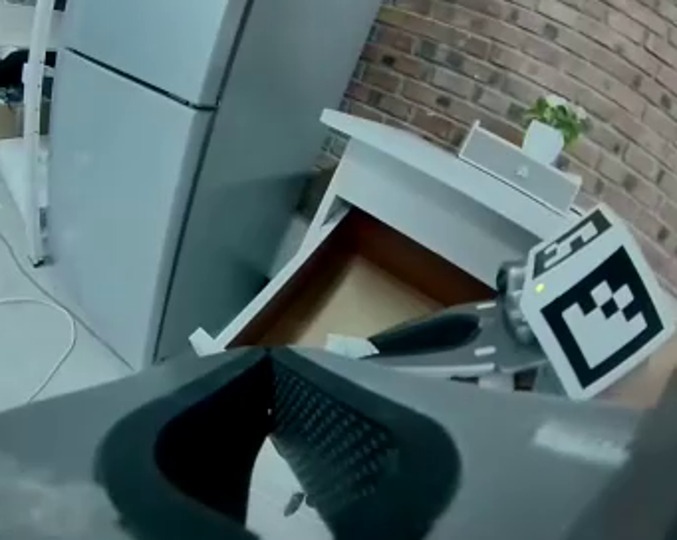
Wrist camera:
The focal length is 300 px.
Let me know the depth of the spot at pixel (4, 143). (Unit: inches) About 25.3 in.
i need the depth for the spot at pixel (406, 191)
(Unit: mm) About 324 mm.
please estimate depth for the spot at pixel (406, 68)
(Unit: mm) About 700 mm.
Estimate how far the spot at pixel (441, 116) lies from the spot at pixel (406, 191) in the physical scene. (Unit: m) About 0.547 m.
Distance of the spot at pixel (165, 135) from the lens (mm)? About 327 mm.
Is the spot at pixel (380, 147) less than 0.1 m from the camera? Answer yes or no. No.
